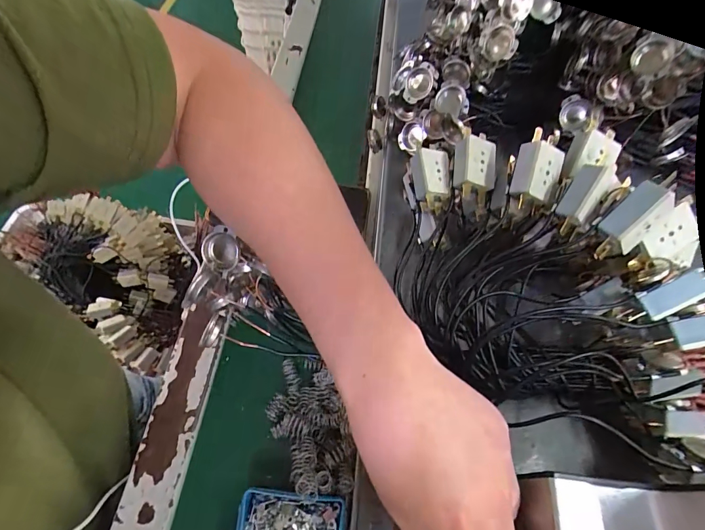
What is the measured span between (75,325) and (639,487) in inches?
14.06

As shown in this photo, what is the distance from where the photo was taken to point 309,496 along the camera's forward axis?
26.0 centimetres

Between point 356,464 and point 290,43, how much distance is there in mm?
588

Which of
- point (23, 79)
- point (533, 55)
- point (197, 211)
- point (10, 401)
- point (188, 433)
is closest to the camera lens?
point (23, 79)

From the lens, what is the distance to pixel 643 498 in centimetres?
20.0

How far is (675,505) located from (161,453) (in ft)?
1.064

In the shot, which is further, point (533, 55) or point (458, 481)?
point (533, 55)

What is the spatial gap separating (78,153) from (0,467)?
187mm

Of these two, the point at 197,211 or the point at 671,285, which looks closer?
the point at 671,285

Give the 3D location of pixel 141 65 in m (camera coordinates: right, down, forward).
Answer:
(-0.104, -0.099, 0.188)

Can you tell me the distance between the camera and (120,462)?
30.9 cm

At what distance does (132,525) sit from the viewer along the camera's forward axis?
0.869 feet

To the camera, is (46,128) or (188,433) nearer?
(46,128)

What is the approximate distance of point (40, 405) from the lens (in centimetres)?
24.3

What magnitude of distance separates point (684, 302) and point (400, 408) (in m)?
0.191

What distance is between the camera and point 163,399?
0.309 m

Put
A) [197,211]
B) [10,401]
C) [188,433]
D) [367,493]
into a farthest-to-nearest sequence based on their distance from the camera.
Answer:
[197,211] > [188,433] > [367,493] > [10,401]

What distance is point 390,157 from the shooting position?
43.9 centimetres

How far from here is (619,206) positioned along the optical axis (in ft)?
0.783

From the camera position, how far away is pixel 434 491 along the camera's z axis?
17.9 centimetres

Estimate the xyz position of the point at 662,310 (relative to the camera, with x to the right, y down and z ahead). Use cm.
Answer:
(19.2, 2.8, 23.6)

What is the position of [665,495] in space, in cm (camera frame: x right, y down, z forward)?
(16.3, 12.0, 19.8)

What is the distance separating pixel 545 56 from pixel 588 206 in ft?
0.883
